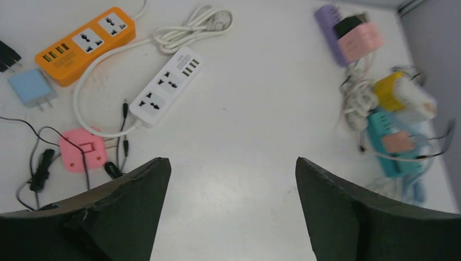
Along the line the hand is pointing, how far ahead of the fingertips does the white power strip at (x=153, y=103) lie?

20.6 cm

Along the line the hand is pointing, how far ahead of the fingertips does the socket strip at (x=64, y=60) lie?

23.6 cm

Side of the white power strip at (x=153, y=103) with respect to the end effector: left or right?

left

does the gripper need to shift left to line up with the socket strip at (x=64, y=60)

yes

